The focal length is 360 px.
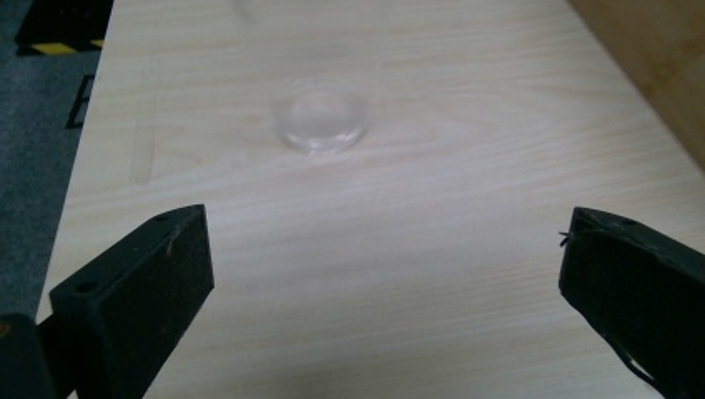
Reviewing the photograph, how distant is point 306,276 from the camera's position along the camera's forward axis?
14.4 centimetres

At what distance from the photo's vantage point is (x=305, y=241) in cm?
15.1

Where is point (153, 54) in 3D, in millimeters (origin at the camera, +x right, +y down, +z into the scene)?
(-116, -85, 208)

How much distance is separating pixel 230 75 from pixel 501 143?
0.149m

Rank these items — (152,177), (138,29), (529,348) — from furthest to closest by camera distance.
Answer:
(138,29) > (152,177) > (529,348)

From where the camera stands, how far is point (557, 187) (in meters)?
0.166

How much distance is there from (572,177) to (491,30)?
0.109 m

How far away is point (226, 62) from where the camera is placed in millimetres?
205

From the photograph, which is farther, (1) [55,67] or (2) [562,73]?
(1) [55,67]

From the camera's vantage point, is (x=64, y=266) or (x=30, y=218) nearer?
(x=64, y=266)

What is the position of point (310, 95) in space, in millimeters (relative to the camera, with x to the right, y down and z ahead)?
(-23, -56, 193)

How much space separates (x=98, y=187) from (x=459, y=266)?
16.3cm

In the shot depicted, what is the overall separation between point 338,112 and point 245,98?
5.0 cm

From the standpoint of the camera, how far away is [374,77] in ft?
0.657

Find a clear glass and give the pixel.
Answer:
[323,117]

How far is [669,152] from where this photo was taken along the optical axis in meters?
0.177

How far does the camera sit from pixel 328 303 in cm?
13.9

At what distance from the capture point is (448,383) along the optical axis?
4.94 inches
